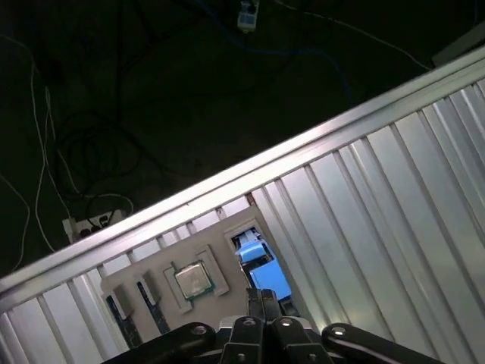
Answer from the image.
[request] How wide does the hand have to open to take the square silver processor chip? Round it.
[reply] ~3 cm.
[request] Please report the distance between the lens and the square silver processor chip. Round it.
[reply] ~34 cm.
